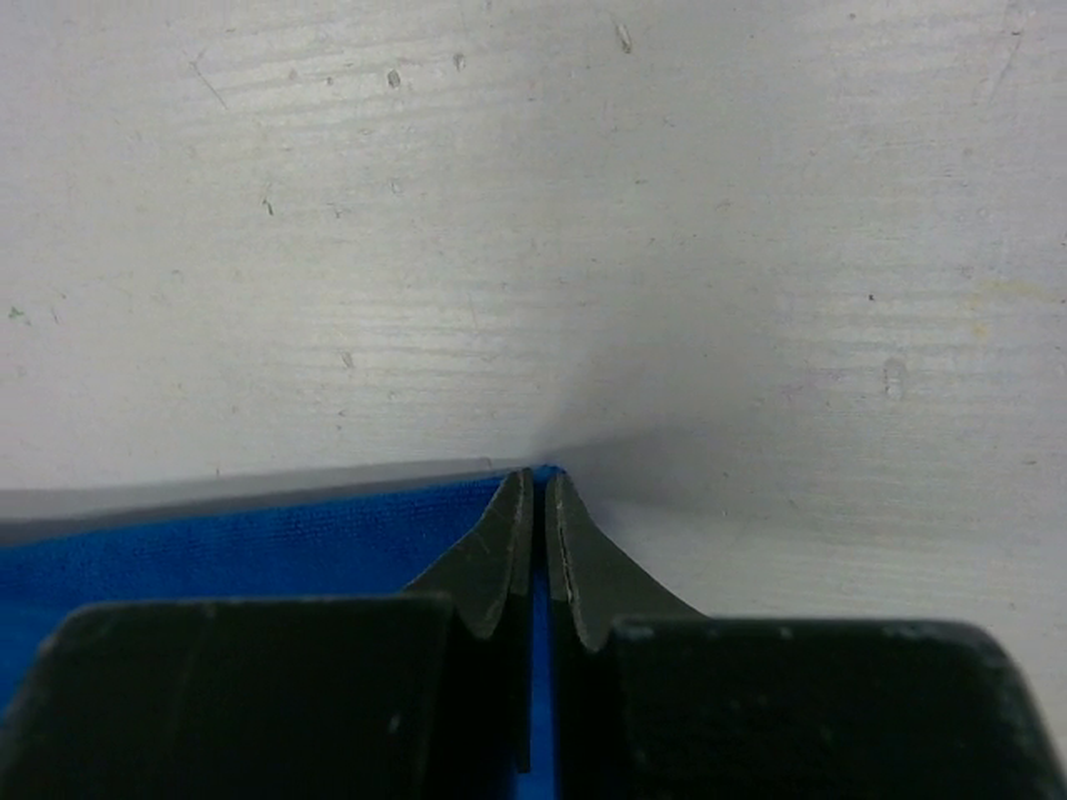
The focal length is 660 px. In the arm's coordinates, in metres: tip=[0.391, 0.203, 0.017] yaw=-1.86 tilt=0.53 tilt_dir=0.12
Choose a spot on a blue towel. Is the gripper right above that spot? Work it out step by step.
Blue towel: pixel (360, 545)
Going straight down, the gripper lands at: (547, 475)
Error right in the picture ≈ -0.051 m
Error up in the picture ≈ -0.026 m
Picture right, in the arm's axes = (cos(yaw), sin(yaw)) = (cos(-1.86), sin(-1.86)) = (-0.285, -0.958)
Picture up, in the arm's axes = (-sin(yaw), cos(yaw)) = (0.958, -0.285)
Move = error right × picture right + error up × picture up = -0.051 × (-0.285, -0.958) + (-0.026) × (0.958, -0.285) = (-0.010, 0.056) m
Target = tip + move = (0.391, 0.203) + (-0.010, 0.056) = (0.381, 0.259) m
Distance to move = √((-0.010)² + 0.056²) = 0.057 m
Lined up (within 0.02 m)? 0.057 ≥ 0.02, so no
